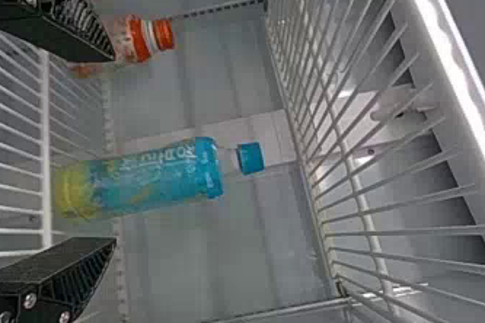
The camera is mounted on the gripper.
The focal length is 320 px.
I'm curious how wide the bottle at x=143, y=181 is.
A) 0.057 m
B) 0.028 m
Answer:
A) 0.057 m
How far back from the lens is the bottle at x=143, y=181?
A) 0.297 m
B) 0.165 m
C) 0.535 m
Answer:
A) 0.297 m
